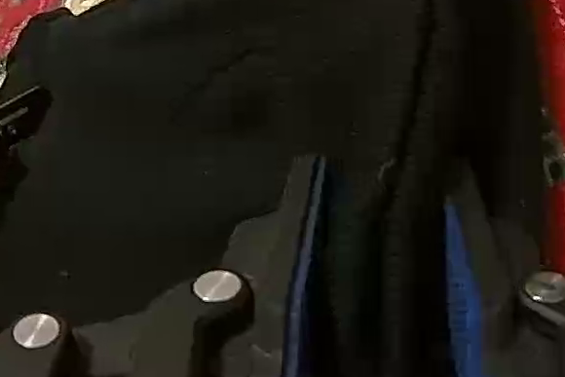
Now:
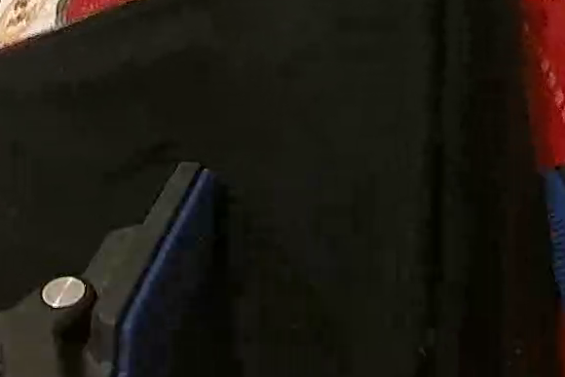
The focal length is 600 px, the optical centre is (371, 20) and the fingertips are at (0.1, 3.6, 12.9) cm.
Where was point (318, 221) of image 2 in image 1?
[348, 121]
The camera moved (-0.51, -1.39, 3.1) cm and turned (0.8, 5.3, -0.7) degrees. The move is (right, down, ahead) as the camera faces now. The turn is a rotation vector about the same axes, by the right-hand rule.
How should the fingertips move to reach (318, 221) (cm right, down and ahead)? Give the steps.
Match in image 1: (348, 121)
Lens distortion: too large to triangulate
Estimated depth ≈ 12.2 cm
Right of the camera ≈ -1.1 cm
Down from the camera ≈ 4.3 cm
Offset = (right, down, depth) - fingertips = (-1.1, 4.3, 12.2) - (0.1, 3.6, 12.9) = (-1.2, 0.7, -0.7) cm
Between the fingers? yes
